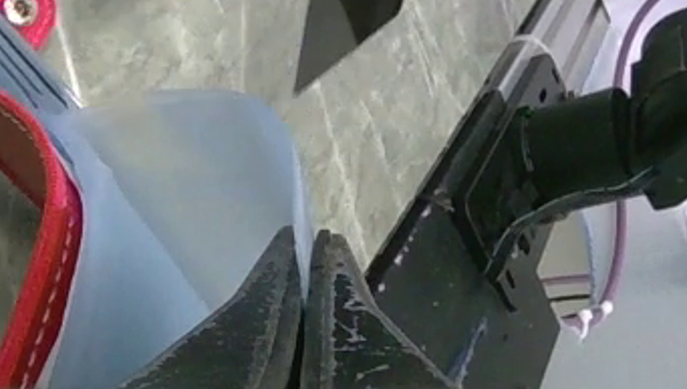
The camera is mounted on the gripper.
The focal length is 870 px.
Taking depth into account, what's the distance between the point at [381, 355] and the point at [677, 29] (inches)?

15.7 in.

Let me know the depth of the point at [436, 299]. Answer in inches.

15.9 in.

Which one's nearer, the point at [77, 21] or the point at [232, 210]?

The point at [232, 210].

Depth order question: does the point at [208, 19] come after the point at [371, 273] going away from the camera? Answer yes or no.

No.

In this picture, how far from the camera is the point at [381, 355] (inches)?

3.6 in.

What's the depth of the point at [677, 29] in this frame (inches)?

17.3 in.

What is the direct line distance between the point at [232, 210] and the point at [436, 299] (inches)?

9.0 in.

